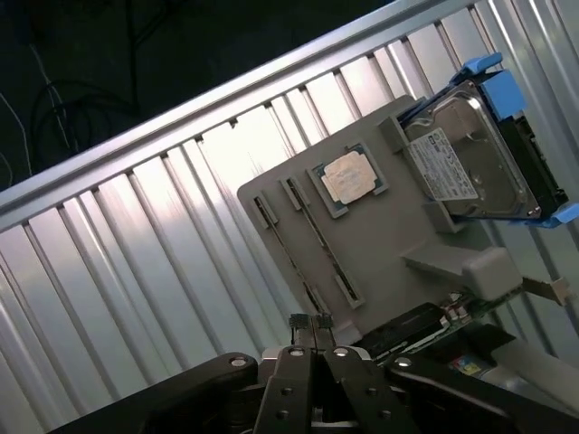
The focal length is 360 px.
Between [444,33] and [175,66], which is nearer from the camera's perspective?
[444,33]

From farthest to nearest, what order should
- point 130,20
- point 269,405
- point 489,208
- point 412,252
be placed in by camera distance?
point 130,20, point 412,252, point 489,208, point 269,405

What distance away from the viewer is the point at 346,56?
1.221 ft

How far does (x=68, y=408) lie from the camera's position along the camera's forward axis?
0.371 m

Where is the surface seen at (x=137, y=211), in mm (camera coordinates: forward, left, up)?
(370, 157, 11)

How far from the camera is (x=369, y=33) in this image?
1.226 feet

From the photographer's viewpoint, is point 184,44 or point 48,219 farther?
point 184,44

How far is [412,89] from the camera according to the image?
0.372 meters

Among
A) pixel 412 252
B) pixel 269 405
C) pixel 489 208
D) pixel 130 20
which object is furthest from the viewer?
pixel 130 20

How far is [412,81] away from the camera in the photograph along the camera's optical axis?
372 millimetres

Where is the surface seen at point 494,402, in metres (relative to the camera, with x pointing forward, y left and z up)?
(0.081, -0.047, -0.042)

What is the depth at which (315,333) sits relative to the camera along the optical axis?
136 mm

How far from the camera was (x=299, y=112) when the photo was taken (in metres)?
0.371

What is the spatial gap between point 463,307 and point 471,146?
14.2 centimetres

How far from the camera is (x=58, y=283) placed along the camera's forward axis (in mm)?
372

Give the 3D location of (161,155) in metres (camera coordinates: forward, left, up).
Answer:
(0.372, 0.133, 0.069)

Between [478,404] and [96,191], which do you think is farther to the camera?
[96,191]

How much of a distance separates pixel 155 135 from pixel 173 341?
0.216 meters

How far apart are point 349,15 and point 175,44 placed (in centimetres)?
57.5

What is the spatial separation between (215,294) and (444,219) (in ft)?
0.786

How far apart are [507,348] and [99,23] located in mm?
1368

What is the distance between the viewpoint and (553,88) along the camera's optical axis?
37.8 cm

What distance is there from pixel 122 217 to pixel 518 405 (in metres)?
0.371
